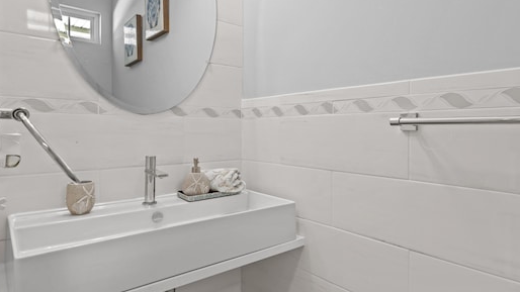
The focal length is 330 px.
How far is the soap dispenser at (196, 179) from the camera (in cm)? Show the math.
Edges: (194, 157), (194, 195)
True size ≈ 15.7 cm
Size in pixels = 195 - 157 = 38 px
Distance from the camera = focal length · true size / size in pixels = 330 · 15.7 / 38 = 136.3 cm
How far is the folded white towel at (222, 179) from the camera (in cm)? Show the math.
Edges: (209, 184), (245, 183)
True size ≈ 15.4 cm
Size in pixels = √((245 - 209)² + (184 - 183)²) = 36 px
Distance from the camera = focal length · true size / size in pixels = 330 · 15.4 / 36 = 141.2 cm
